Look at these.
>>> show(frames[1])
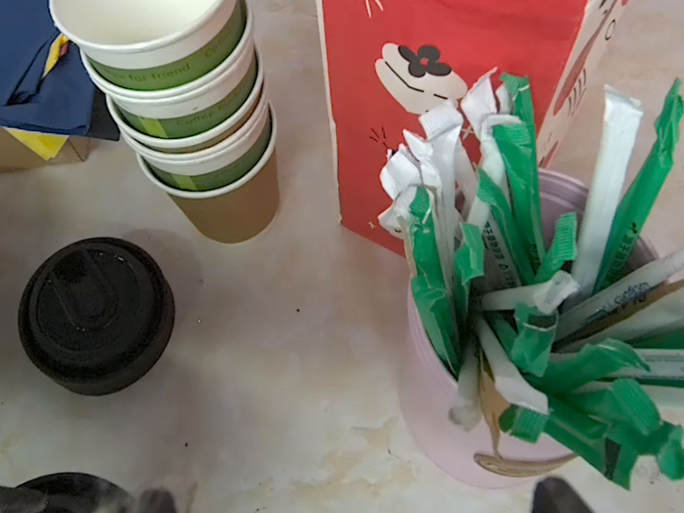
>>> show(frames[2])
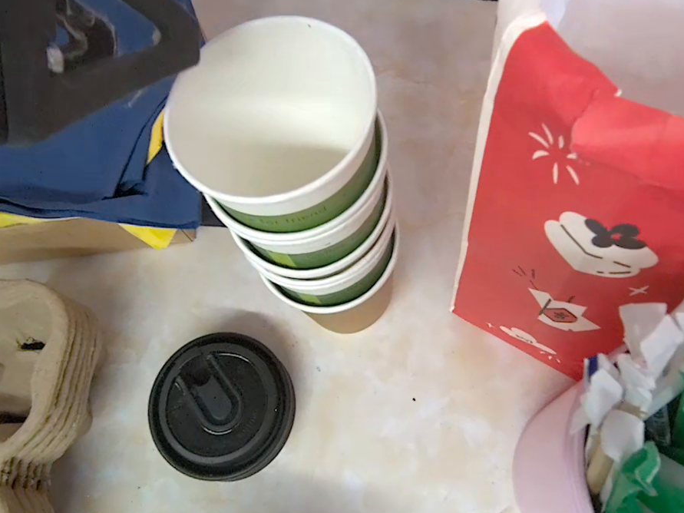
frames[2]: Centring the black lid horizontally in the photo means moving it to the right.
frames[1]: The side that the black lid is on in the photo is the left.
